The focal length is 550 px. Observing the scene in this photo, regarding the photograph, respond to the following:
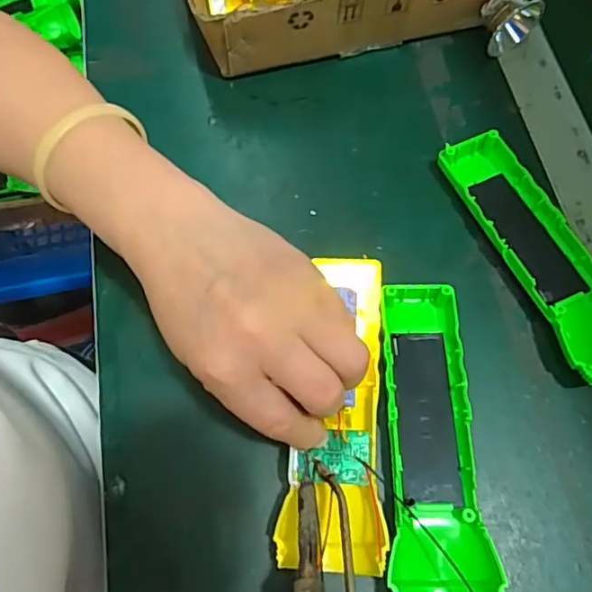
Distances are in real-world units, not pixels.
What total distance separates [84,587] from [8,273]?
0.357 m

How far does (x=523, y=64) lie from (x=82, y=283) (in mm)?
434

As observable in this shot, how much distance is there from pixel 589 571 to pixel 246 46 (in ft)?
1.192

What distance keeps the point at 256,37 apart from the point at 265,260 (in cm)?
19.9

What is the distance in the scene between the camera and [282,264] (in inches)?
9.17

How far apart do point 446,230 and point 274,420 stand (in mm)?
180

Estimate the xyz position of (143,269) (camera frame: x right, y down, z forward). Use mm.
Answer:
(-69, -12, 250)

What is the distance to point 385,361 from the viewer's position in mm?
303

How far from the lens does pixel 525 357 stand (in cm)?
31.8

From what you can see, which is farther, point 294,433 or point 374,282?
point 374,282

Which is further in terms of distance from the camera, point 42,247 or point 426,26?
point 42,247

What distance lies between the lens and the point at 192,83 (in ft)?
1.303

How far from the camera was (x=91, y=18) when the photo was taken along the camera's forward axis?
422 mm

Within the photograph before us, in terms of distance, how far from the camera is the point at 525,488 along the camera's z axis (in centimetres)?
29.6

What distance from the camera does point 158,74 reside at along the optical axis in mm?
397

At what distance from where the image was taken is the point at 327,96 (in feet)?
1.285

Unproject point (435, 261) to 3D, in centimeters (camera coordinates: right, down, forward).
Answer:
(8.5, -2.1, 33.9)

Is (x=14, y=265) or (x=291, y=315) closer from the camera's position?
(x=291, y=315)

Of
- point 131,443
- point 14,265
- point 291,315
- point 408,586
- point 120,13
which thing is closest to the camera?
point 291,315

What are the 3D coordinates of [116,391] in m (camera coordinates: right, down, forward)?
(-0.103, 0.055, 0.320)

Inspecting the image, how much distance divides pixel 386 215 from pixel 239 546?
0.212 metres

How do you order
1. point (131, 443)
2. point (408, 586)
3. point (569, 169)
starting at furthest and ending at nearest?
point (569, 169) > point (131, 443) > point (408, 586)

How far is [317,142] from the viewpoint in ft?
1.243
